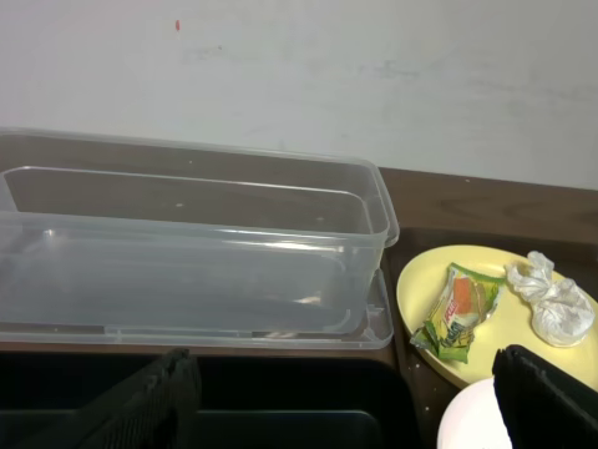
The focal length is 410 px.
Someone sees this photo reflected in a mirror. Which half, left or right, should they look at to find the snack wrapper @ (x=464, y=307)?

left

Which image half, right or left, should the arm drop a lid in so it is on the other side from the part of the plate @ (x=594, y=361)?

left

Suppose you stand behind the camera facing the same way. Which shoulder, left or right, is the plate @ (x=594, y=361) farther from?

left

Using clock directions with 12 straight ahead, is the snack wrapper nearer 9 o'clock or 3 o'clock for someone in front of the camera facing it?

9 o'clock

